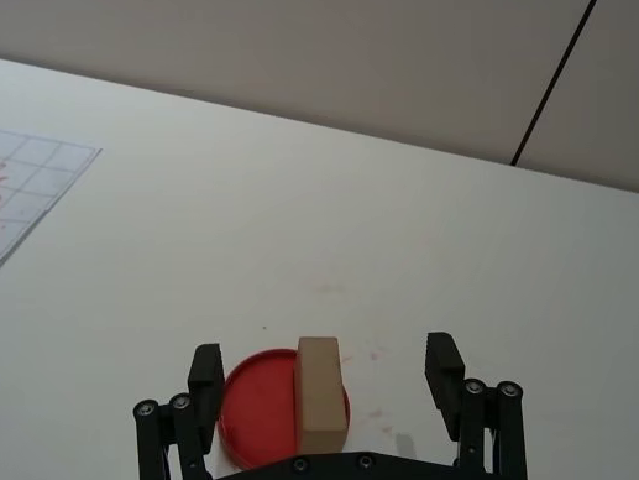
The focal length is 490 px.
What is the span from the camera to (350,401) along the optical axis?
255 millimetres

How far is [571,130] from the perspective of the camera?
392mm

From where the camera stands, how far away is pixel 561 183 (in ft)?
1.319

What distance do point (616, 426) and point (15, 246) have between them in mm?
362

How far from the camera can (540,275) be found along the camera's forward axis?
0.335 meters

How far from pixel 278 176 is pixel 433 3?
0.555 ft

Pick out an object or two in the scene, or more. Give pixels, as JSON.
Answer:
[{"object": "stamp", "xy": [319, 387]}]

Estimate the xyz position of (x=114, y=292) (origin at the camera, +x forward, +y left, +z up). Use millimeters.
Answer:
(282, 119, -31)

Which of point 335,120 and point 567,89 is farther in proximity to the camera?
point 335,120

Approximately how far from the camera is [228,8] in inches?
15.10

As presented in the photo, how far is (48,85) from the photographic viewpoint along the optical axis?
419 mm

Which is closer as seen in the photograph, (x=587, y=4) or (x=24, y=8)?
(x=587, y=4)

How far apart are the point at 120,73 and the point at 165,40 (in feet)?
0.212

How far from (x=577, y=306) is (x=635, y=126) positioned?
163 mm

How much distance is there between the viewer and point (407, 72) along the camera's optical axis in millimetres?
388

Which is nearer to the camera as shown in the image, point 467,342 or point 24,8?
point 467,342

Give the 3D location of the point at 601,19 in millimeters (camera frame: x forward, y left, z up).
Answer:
(331, -194, 152)

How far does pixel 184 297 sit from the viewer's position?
0.286 metres
